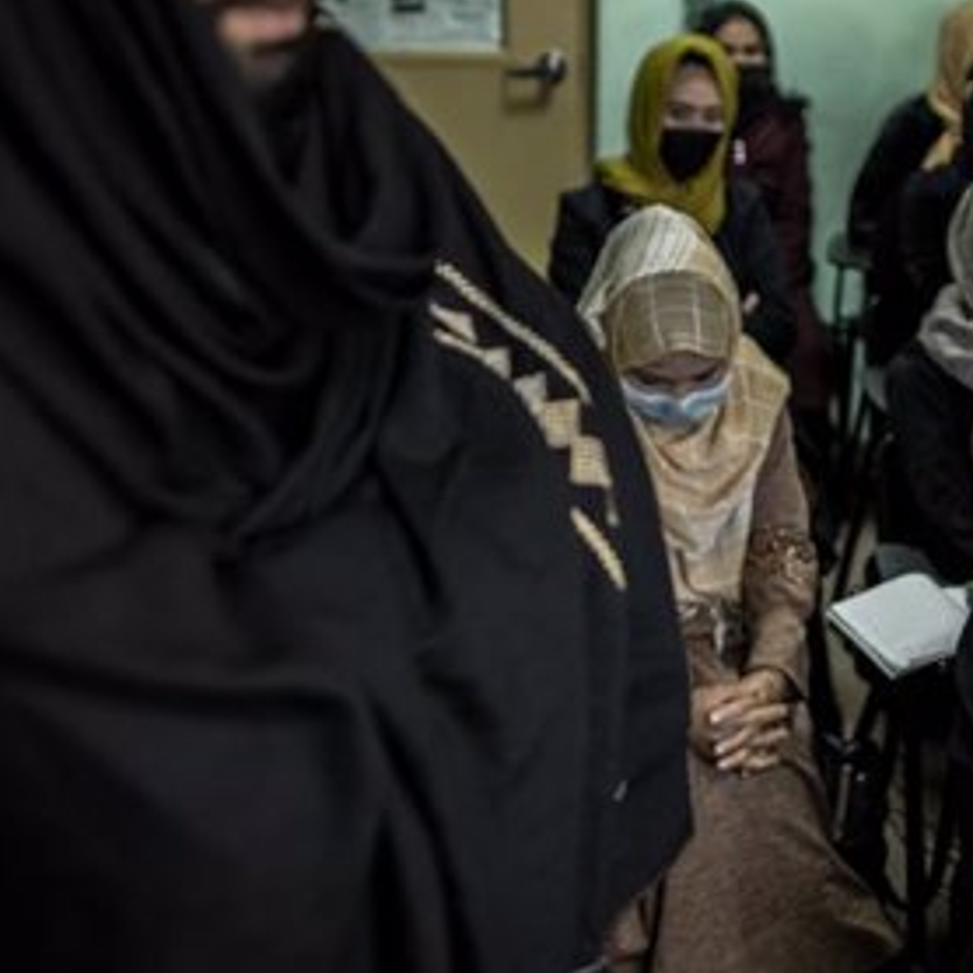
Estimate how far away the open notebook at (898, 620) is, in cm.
193.1
